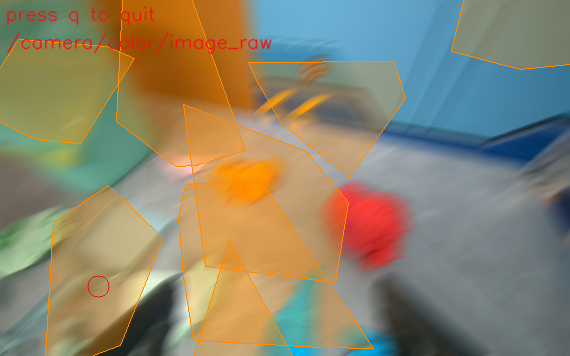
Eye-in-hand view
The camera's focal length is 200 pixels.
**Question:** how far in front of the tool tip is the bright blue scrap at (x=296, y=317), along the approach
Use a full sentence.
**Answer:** Along where the gripper points, the separation between its tips and the bright blue scrap at (x=296, y=317) is 7.8 centimetres.

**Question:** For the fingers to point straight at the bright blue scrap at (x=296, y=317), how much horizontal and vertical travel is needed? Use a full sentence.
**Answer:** You point straight at the bright blue scrap at (x=296, y=317) after moving 2.4 centimetres right and 16.6 centimetres down.

